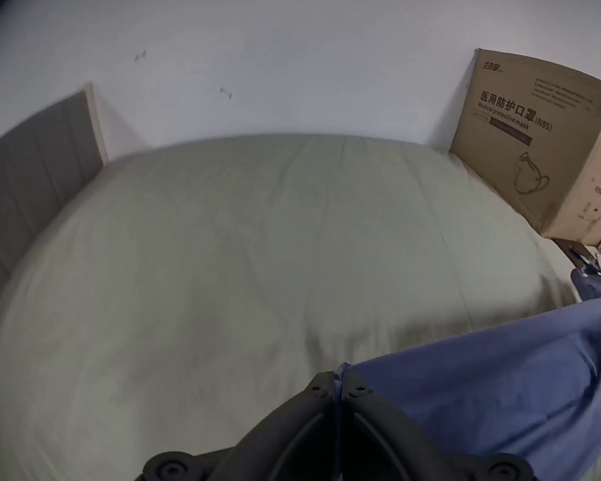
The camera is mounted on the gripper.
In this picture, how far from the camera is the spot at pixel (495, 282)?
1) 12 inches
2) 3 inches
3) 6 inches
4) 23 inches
1) 12 inches
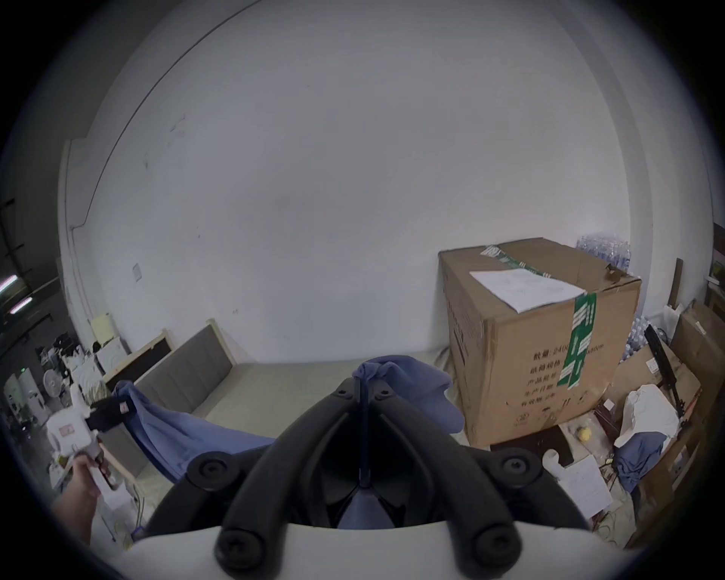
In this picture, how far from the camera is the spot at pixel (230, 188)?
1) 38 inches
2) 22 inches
1) 38 inches
